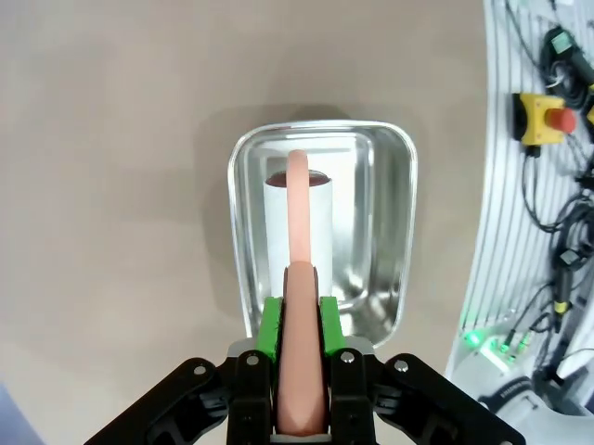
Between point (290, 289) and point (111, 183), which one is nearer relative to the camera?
point (290, 289)

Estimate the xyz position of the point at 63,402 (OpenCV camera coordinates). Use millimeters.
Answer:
(-289, 218, 307)

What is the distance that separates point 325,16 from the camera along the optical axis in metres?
0.228

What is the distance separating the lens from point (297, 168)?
158mm

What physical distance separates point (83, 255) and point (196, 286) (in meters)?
0.107

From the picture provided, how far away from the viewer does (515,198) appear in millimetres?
495

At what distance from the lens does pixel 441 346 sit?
370 mm

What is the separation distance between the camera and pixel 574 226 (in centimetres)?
53.9

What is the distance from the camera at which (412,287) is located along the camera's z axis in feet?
1.079

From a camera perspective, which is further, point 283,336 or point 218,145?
point 218,145

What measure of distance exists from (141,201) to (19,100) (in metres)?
0.149

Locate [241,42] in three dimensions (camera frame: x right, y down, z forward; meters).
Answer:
(-0.041, -0.140, 0.225)

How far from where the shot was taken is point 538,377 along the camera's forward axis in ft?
2.387

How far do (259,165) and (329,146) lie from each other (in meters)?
0.057

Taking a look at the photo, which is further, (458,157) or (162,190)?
(458,157)

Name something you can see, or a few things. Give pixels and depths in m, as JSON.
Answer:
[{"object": "roller", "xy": [320, 218], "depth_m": 0.190}, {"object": "pan", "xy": [385, 233], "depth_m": 0.278}, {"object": "handle", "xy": [297, 213], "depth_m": 0.155}]

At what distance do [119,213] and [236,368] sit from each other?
20.6 centimetres

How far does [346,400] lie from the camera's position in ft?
0.275
